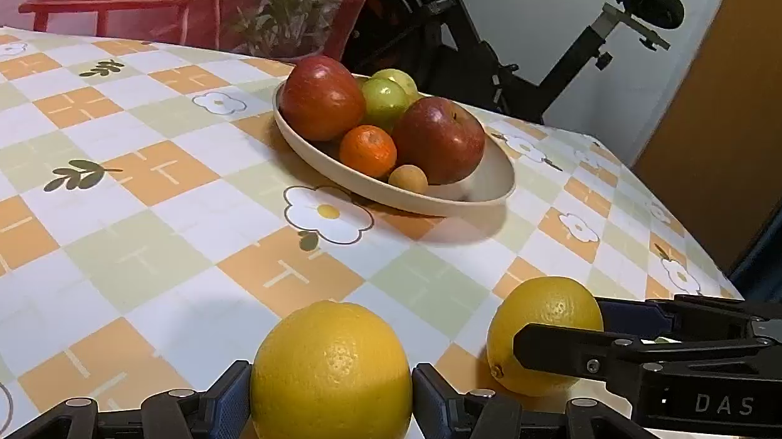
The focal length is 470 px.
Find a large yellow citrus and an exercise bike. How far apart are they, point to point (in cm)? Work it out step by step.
Large yellow citrus: at (330, 393), depth ≈ 12.6 cm
Exercise bike: at (414, 0), depth ≈ 120.2 cm
Gap across the image ≈ 83.4 cm
Depth gap = 120.2 − 12.6 = 107.6 cm
Distance = √(gap across the image² + depth gap²) = √(83.4² + 107.6²) = 136.1 cm
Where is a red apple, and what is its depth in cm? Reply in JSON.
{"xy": [438, 136], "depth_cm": 29.5}
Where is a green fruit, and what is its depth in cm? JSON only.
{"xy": [386, 99], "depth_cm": 33.9}
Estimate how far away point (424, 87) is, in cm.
136.0
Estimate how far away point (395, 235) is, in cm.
28.6
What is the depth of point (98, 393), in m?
0.159
